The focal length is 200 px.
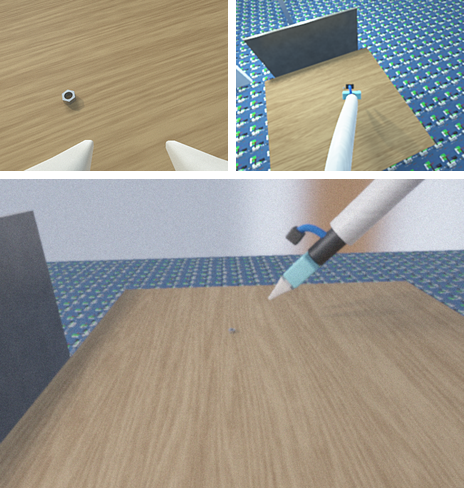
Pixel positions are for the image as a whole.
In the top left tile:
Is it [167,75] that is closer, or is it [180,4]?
[167,75]

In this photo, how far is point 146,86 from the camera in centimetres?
21.4

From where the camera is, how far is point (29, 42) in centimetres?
25.7

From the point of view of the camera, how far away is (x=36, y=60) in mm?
240

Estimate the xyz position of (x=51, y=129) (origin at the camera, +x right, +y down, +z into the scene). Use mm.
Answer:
(-60, 42, 190)

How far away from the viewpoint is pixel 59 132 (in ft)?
0.62

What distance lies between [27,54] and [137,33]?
0.14 m

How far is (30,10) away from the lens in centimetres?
29.7

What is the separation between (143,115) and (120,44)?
100 mm

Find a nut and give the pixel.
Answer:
(67, 94)

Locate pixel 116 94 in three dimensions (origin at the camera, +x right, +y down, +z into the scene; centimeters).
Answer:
(0.3, 1.0, 20.9)

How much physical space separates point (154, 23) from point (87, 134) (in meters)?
0.17

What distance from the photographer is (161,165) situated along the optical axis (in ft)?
0.56

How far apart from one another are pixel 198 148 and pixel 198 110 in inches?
1.44

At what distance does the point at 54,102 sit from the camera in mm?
206

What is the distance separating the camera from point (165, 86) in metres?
0.21
